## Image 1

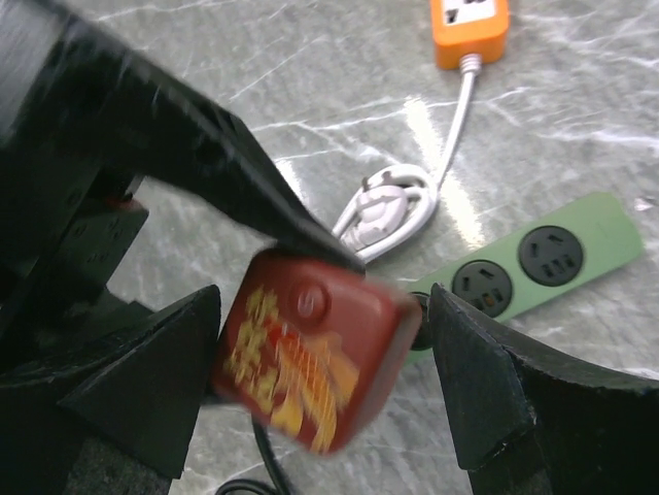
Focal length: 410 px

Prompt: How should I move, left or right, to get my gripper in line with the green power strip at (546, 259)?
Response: From what I can see, right.

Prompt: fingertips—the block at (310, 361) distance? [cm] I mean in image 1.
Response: 2.9 cm away.

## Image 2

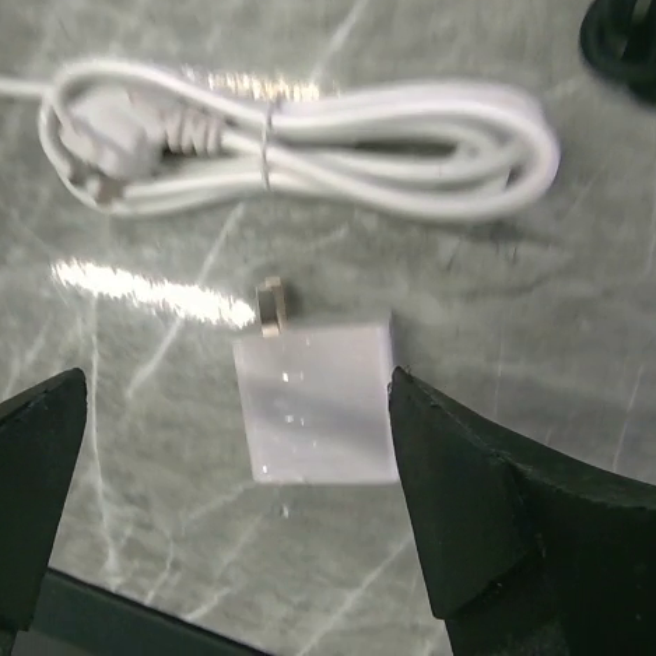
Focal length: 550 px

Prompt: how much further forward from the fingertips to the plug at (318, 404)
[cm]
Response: 2.2 cm.

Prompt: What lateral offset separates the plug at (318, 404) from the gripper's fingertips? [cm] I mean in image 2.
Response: Something like 2.8 cm to the right.

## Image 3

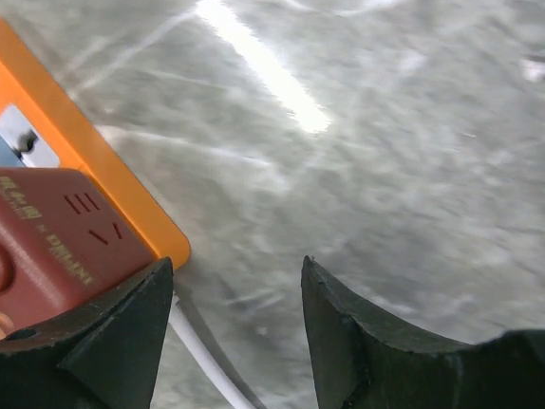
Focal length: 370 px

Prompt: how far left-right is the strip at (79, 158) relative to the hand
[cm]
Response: For the strip at (79, 158): 6.6 cm to the left.

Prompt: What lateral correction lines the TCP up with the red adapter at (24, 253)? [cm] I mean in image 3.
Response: 5.5 cm to the left, roughly.

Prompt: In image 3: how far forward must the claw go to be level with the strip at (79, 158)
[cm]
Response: 3.8 cm ahead.

